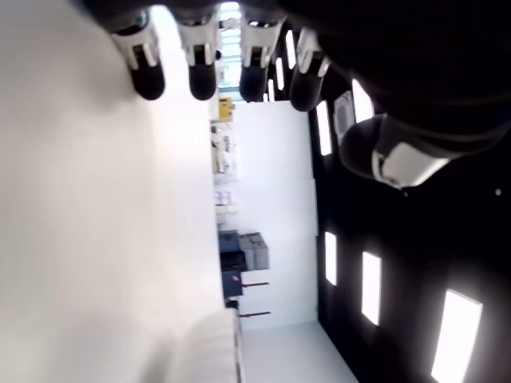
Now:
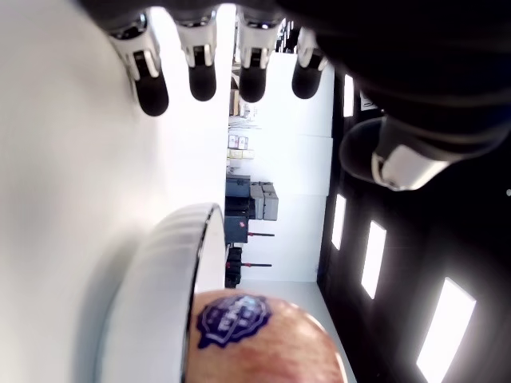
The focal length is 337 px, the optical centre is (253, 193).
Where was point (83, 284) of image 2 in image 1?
out of view
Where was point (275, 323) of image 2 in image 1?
out of view
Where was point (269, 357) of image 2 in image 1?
out of view
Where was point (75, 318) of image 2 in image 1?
out of view
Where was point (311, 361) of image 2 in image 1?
out of view
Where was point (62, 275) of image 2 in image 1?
out of view
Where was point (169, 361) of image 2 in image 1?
out of view
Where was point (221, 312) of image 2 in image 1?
out of view
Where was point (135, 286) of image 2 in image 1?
out of view
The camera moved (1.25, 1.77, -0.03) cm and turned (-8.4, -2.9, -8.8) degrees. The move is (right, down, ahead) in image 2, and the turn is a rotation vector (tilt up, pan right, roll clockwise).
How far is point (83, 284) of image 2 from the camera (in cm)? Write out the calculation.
Match in image 1: out of view, so can't triangulate
Estimated depth ≈ 8.1 cm
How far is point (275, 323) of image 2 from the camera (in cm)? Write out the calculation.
Match in image 1: out of view, so can't triangulate
Estimated depth ≈ 7.8 cm
